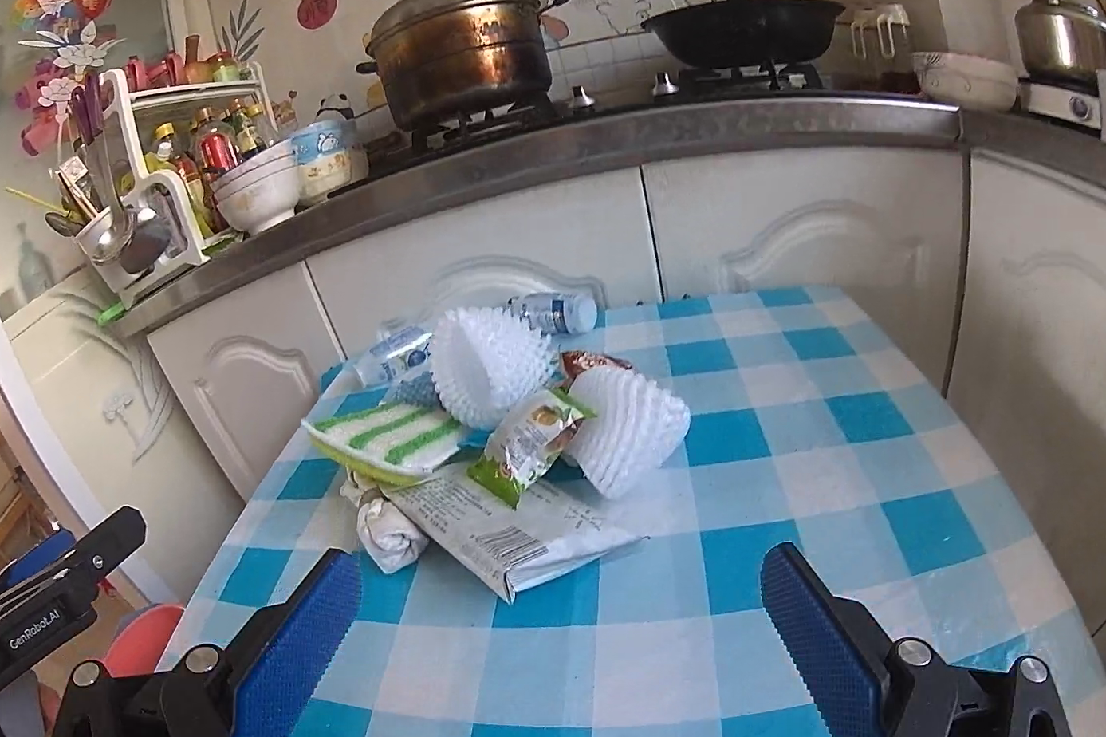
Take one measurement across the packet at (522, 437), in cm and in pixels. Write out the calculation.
Actual size ≈ 3.9 cm
Opposite edges: (502, 421), (552, 462)
Size in pixels = √((552 - 502)² + (462 - 421)²) = 65 px
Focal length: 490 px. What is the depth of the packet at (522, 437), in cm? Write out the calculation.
Distance = focal length · actual size / size in pixels = 490 · 3.9 / 65 = 29.4 cm
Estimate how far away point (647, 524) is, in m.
0.28
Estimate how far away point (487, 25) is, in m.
0.50
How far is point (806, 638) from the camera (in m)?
0.08
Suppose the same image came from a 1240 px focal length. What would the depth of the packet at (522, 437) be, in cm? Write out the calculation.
Distance = focal length · actual size / size in pixels = 1240 · 3.9 / 65 = 74.4 cm
